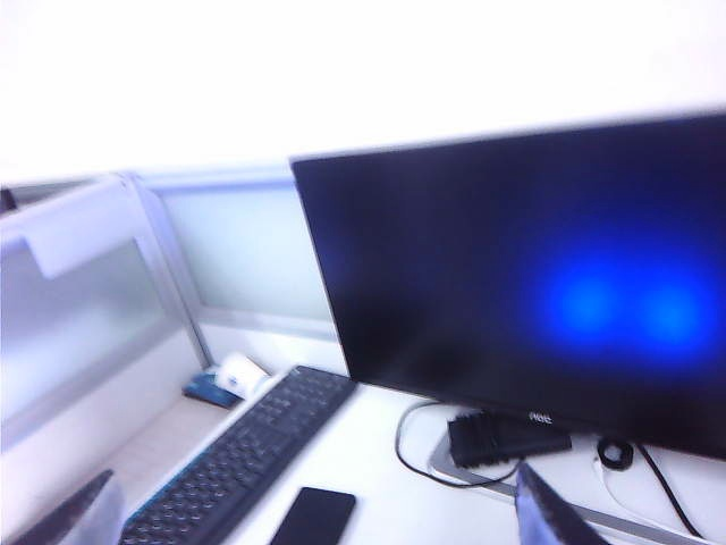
Q1. I need to know which is nearer the camera, the black box near x=504, y=434 or the spot at x=56, y=419. Return JSON.
A1. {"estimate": "black box near x=504, y=434"}

Q2. Let me know the depth of the spot at x=389, y=174. Give it in cm. No need to be exact. Return JSON.
A2. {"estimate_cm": 54}

Q3. distance camera the hard drive near x=311, y=519
Give it in cm. No need to be exact. Return JSON.
A3. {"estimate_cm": 63}

Q4. Which of the spot at x=33, y=77 or the spot at x=302, y=103 is the shorter distance from the camera? Return JSON.
A4. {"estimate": "spot at x=302, y=103"}

Q5. Is the camera closer to the spot at x=146, y=266 than to the spot at x=253, y=41? Return JSON.
A5. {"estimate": false}

